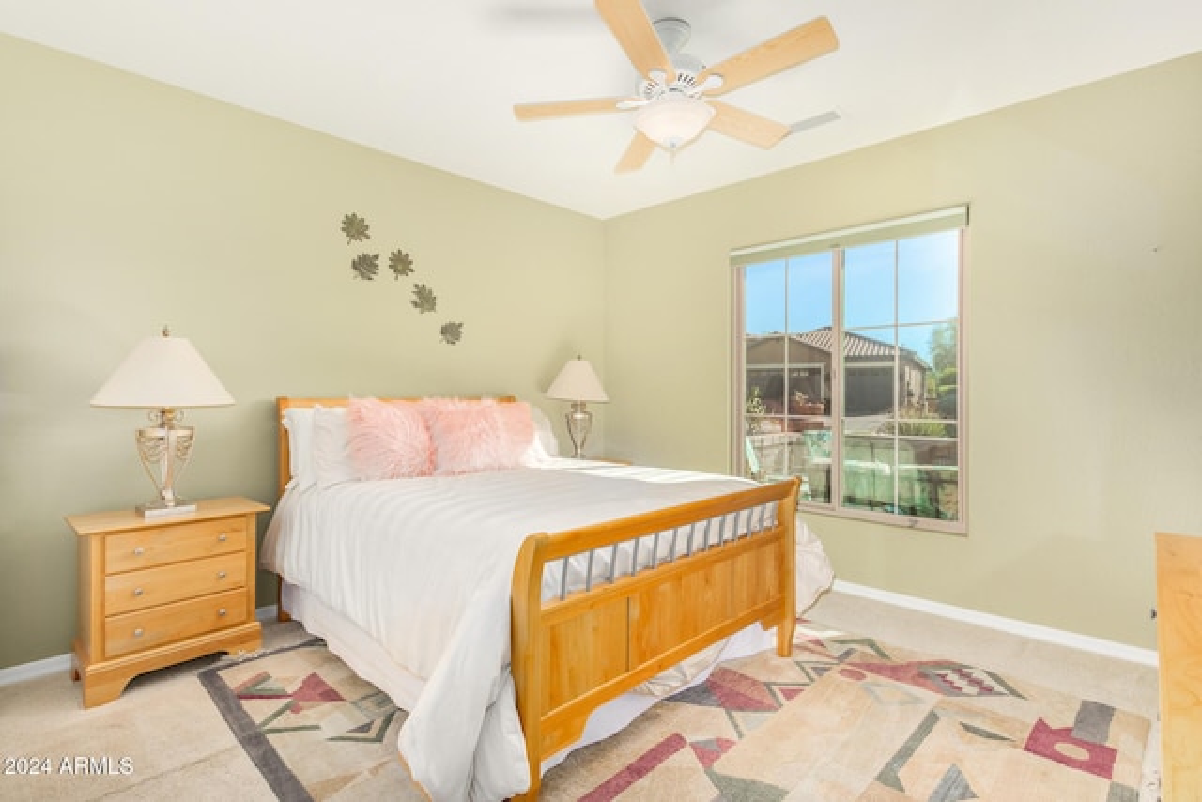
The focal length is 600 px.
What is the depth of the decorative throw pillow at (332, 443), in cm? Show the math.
Edges: (325, 407), (335, 485)
True size ≈ 36.9 cm
Apparent size = √((335 − 325)² + (485 − 407)²) = 79 px
Depth = focal length × true size ÷ apparent size = 600 × 36.9 ÷ 79 = 280.3 cm
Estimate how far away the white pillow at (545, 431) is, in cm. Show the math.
Edges: (536, 406), (553, 457)
True size ≈ 35.3 cm
Apparent size = √((553 − 536)² + (457 − 406)²) = 54 px
Depth = focal length × true size ÷ apparent size = 600 × 35.3 ÷ 54 = 392.2 cm
